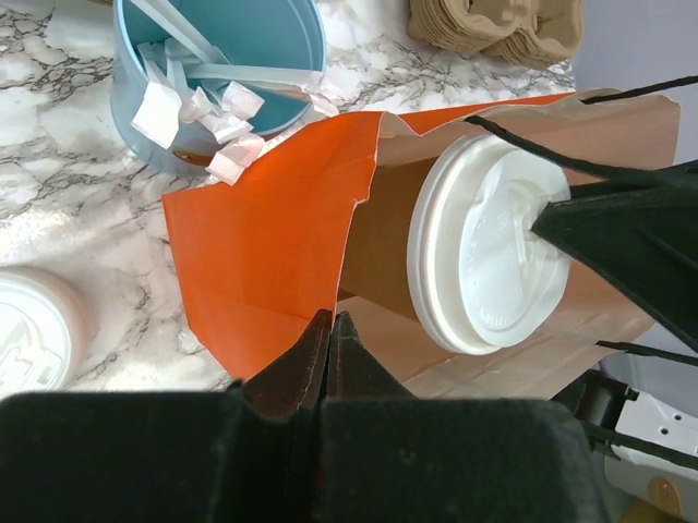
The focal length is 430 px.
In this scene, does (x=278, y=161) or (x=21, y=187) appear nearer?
(x=278, y=161)

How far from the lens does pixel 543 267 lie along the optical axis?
0.184m

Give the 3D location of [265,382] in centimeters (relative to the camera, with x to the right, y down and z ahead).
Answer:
(-1.7, 2.3, 8.5)

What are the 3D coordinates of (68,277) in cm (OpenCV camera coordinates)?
(-21.0, 0.8, 31.3)

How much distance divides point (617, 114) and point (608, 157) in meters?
0.024

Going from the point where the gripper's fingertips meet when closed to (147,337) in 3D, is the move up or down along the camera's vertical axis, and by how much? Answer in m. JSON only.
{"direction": "down", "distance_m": 0.038}

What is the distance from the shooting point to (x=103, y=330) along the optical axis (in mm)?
327

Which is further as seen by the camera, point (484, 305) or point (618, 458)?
point (618, 458)

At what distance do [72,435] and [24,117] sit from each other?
1.165 feet

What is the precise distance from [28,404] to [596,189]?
0.193 metres

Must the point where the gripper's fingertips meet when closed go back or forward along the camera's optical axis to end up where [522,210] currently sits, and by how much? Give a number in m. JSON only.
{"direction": "forward", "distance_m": 0.021}

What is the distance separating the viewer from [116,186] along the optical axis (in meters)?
0.325

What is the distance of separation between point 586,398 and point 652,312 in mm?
335

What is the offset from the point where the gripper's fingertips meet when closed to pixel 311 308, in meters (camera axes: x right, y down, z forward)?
(-0.008, -0.004, 0.004)

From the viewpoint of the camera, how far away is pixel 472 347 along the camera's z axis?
0.168 m

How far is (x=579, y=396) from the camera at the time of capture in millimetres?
447

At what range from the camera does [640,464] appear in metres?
0.408

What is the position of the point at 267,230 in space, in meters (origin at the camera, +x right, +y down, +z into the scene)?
(-0.035, -0.015, 0.177)

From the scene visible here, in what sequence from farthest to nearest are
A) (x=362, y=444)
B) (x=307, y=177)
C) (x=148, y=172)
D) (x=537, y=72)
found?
(x=537, y=72), (x=148, y=172), (x=307, y=177), (x=362, y=444)

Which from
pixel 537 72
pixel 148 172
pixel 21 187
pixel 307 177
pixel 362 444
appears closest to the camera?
pixel 362 444

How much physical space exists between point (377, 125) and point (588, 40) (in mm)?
643

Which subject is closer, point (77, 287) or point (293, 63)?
point (293, 63)

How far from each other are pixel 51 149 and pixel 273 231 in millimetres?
237

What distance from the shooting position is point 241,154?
178mm

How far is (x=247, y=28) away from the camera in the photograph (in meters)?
0.277

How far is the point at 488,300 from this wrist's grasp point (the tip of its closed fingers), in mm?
61

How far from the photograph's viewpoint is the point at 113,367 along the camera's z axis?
33.2cm
